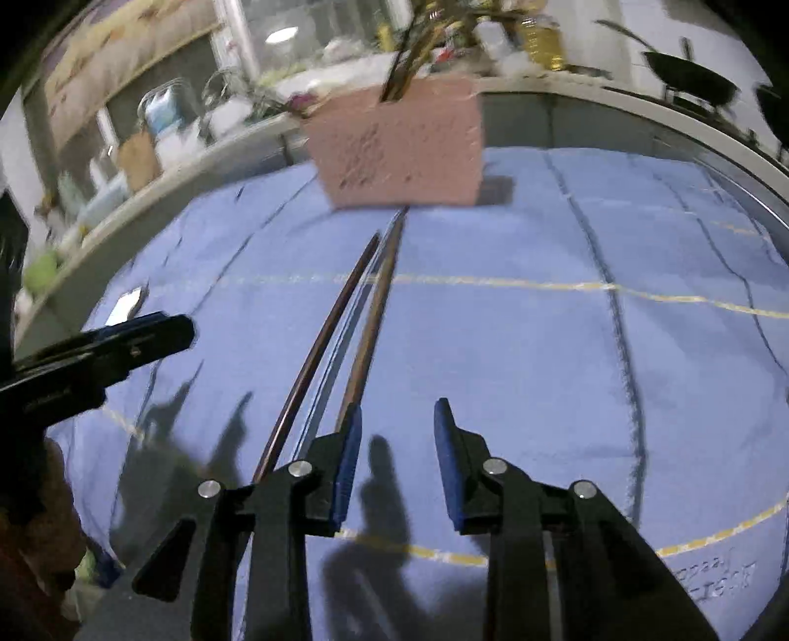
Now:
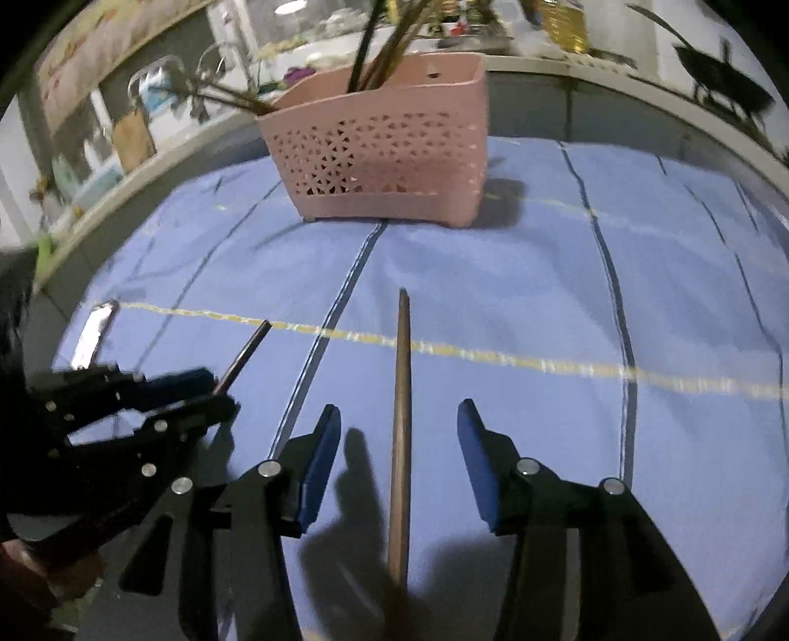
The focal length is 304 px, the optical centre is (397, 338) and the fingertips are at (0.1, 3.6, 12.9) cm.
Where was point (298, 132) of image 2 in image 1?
[335, 136]
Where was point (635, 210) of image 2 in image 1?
[607, 191]
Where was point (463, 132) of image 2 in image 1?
[466, 133]
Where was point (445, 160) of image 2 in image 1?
[451, 154]
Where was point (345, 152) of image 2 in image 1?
[372, 151]
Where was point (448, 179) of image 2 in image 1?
[454, 169]
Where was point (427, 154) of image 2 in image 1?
[438, 151]
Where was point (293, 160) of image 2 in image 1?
[330, 159]
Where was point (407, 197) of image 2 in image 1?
[420, 185]
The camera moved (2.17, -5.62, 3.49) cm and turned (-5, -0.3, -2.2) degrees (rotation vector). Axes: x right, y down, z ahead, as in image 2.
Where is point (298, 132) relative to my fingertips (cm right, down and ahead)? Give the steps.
In image 1: (335, 136)
Lens distortion: too large to triangulate
Depth ≈ 17.2 cm
Right of the camera ≈ -7.1 cm
Down from the camera ≈ -14.7 cm
From the fingertips = (right, down, depth) − fingertips = (-7.1, -14.7, 17.2) − (0.1, 3.6, 12.9) = (-7.2, -18.3, 4.3) cm
Would the fingertips close on that exact spot? no
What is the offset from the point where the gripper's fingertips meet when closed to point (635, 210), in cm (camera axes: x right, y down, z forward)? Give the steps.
In image 1: (607, 191)
Lens distortion: too large to triangulate
Depth ≈ 19.2 cm
Right of the camera ≈ 21.5 cm
Down from the camera ≈ -11.5 cm
From the fingertips = (right, down, depth) − fingertips = (21.5, -11.5, 19.2) − (0.1, 3.6, 12.9) = (21.4, -15.1, 6.3) cm
Would the fingertips close on that exact spot? no
